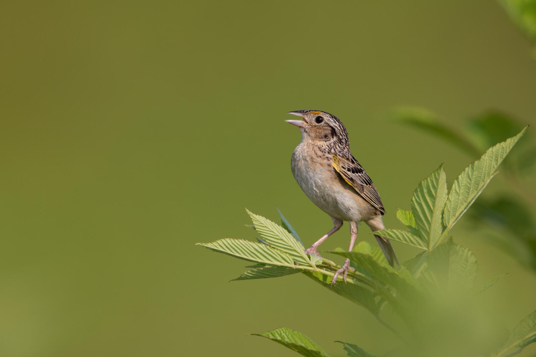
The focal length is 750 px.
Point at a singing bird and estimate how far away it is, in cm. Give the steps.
Pixel: (336, 181)
Edge pixels: (304, 110), (391, 264)
Apparent size = sqrt((391 - 304)**2 + (264 - 110)**2) = 177 px
Real size ~ 11.3 cm
Depth = focal length * real size / apparent size = 750 * 11.3 / 177 = 47.9 cm
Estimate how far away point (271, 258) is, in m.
0.29
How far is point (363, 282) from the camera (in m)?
0.30
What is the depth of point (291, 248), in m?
0.29
